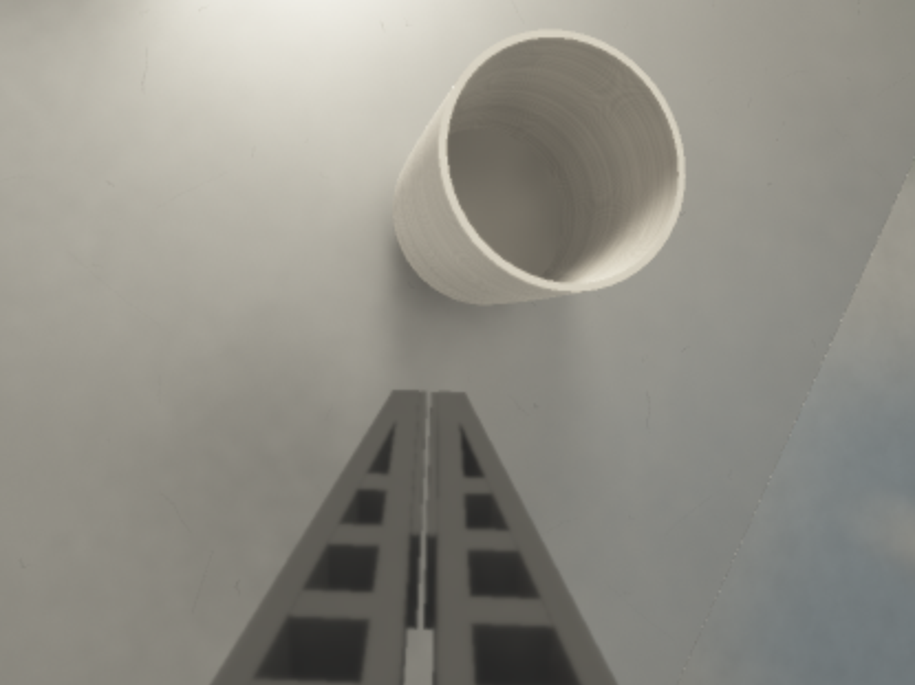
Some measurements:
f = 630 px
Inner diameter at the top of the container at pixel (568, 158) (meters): 0.065 meters
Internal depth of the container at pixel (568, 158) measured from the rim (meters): 0.066 meters
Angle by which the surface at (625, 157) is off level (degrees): 89 deg
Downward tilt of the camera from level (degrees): 73 deg
